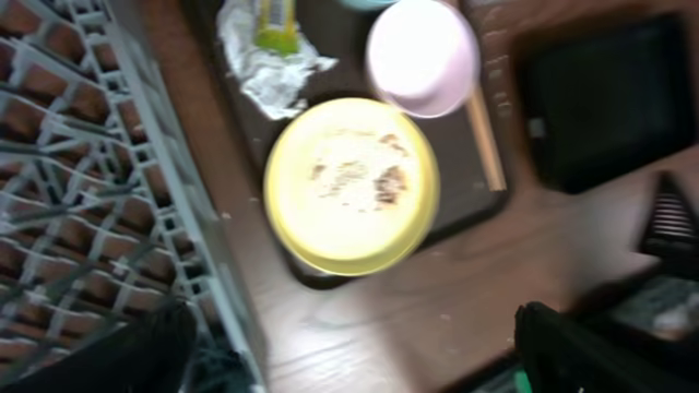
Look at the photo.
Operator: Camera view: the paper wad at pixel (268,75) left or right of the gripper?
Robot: To line up with the paper wad at pixel (268,75), the gripper must shift left.
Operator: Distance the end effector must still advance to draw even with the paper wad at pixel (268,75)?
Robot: Projected onto the approach axis, the distance from the fingertips to the paper wad at pixel (268,75) comes to 28.1 centimeters.
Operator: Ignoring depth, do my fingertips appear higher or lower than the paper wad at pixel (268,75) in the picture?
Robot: In the picture, the fingertips appear lower than the paper wad at pixel (268,75).
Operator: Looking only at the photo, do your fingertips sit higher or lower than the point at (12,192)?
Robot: In the photo, the fingertips appear lower than the point at (12,192).
